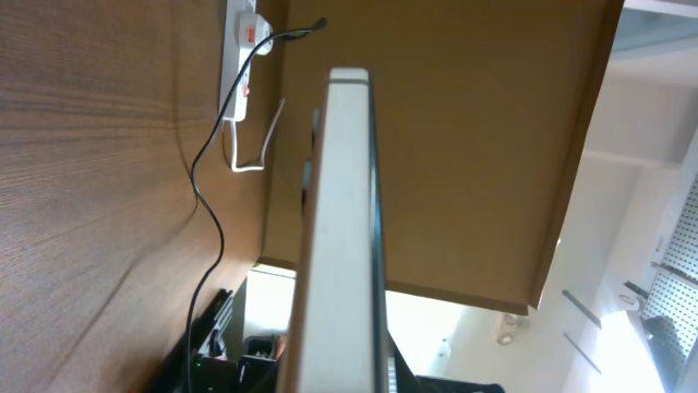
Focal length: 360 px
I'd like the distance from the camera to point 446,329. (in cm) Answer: 254.6 centimetres.
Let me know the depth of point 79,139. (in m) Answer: 0.263 metres.
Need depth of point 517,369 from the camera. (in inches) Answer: 101.3 inches.
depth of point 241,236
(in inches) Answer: 29.3 inches.
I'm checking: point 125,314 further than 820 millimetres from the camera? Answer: No.
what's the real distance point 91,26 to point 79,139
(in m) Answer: 0.083 metres.
